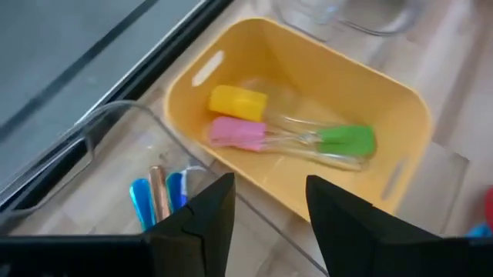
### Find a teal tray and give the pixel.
not found

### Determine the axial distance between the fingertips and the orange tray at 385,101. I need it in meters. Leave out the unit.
0.137

